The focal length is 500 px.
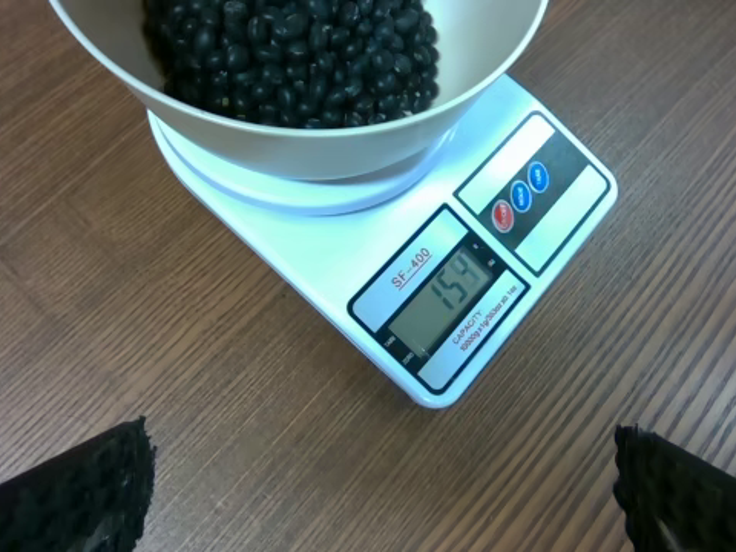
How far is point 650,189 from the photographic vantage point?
0.266 metres

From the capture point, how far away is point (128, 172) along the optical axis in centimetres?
24.5

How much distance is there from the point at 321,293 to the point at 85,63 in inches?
6.89

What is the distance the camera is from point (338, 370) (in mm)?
227

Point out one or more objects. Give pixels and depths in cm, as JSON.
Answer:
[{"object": "crisp scale", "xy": [431, 292], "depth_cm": 21.8}]

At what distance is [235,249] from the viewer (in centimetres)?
23.8

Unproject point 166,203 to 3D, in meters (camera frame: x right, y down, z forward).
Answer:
(-0.095, -0.035, 0.242)

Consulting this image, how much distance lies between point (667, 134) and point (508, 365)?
0.170m

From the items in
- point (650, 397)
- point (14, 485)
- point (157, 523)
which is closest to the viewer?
point (14, 485)

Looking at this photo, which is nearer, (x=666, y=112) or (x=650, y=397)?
(x=650, y=397)

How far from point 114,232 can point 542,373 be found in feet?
0.694

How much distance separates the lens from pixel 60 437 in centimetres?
21.1

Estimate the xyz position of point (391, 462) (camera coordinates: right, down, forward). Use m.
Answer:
(0.011, 0.082, 0.218)

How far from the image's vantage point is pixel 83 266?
0.758ft

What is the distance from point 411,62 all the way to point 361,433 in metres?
0.165

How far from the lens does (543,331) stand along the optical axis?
0.239 meters

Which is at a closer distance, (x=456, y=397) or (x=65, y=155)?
(x=456, y=397)

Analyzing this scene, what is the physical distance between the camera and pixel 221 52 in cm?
20.1
